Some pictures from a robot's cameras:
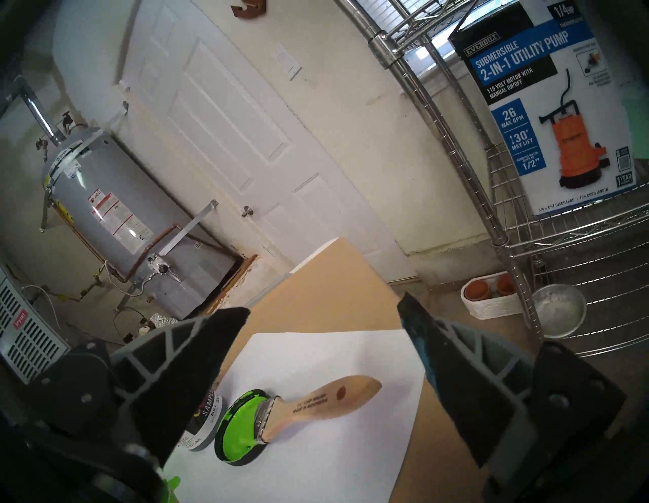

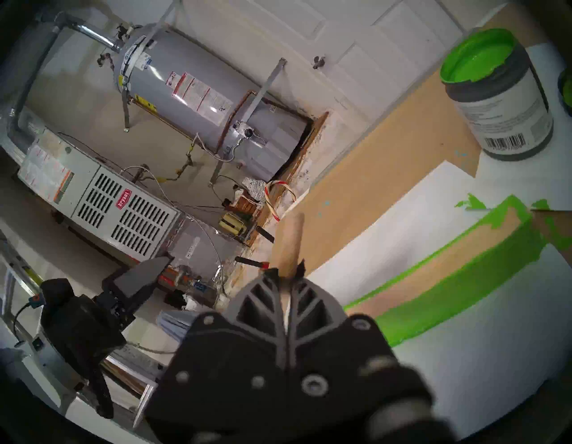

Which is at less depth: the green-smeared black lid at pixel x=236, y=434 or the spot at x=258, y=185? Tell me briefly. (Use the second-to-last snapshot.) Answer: The green-smeared black lid at pixel x=236, y=434, I think.
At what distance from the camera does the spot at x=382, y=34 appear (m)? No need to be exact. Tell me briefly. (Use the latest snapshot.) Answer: Approximately 0.9 metres.
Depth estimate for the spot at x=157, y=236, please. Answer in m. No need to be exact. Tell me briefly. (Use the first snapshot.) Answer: The camera is 1.5 metres from the spot at x=157, y=236.
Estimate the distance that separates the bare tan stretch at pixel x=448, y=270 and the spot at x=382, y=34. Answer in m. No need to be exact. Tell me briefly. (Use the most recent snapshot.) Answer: They're about 1.3 metres apart.
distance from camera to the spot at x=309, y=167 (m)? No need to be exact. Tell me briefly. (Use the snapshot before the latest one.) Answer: It's roughly 1.2 metres from the lens.
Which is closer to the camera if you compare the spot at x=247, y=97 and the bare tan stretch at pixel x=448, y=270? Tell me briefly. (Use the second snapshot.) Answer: The bare tan stretch at pixel x=448, y=270 is the nearer one.
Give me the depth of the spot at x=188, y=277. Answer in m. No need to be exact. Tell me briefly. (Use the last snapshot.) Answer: Roughly 1.4 metres.
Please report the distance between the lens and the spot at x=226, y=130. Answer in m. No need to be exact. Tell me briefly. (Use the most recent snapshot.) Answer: Roughly 1.5 metres.
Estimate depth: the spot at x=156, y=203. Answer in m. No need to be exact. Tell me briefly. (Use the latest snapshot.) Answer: I'd say 1.2 metres.
